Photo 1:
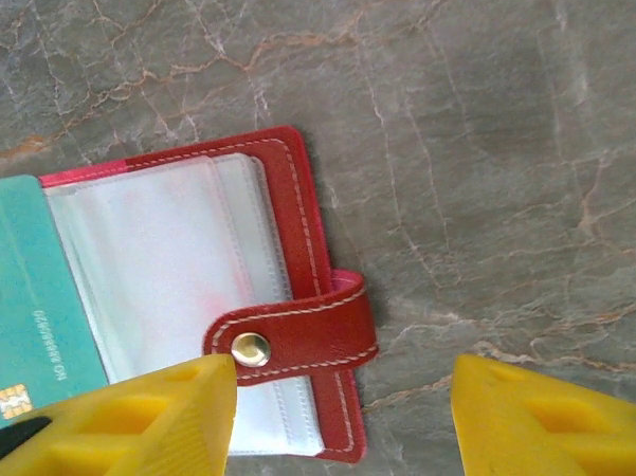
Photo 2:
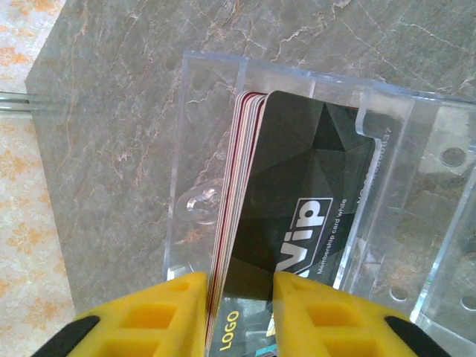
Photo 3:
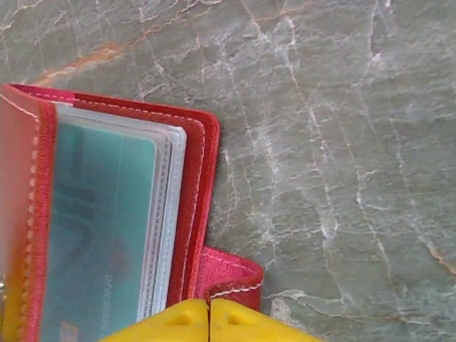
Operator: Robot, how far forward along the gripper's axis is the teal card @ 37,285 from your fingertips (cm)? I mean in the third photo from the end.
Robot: 3.9
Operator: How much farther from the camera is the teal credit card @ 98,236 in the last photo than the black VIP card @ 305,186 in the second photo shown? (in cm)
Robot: 3.6
